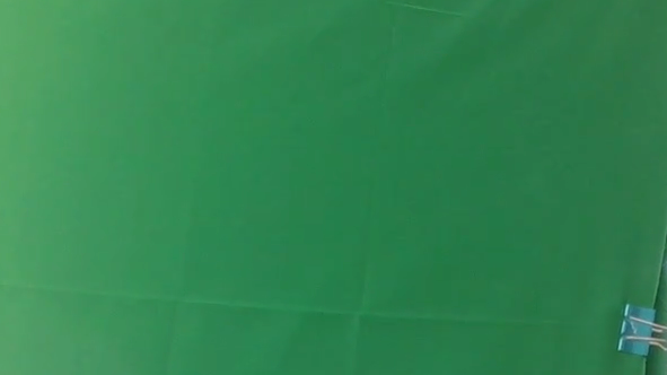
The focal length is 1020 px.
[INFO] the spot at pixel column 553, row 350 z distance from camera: 0.62 meters.
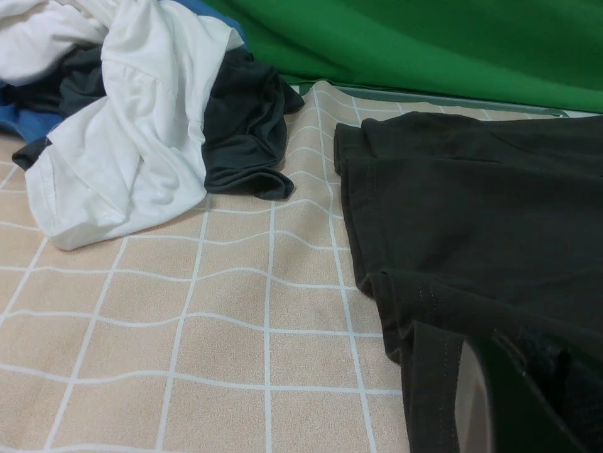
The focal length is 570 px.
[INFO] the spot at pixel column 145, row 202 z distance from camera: 0.41 meters.
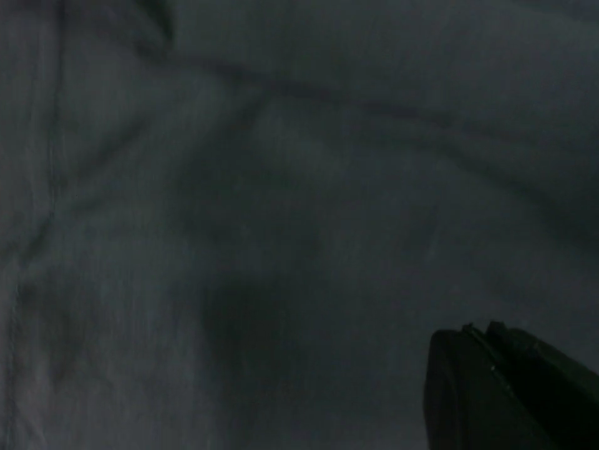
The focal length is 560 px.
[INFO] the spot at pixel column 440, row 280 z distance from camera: 0.23 meters.
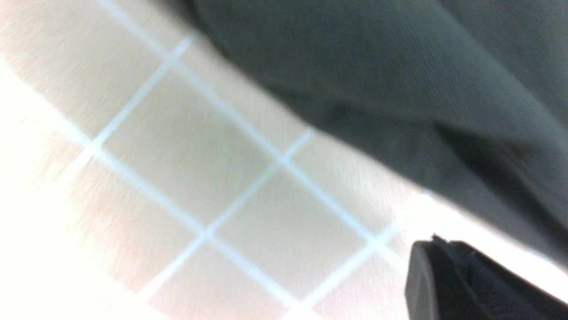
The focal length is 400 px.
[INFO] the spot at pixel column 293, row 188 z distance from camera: 0.14 meters.
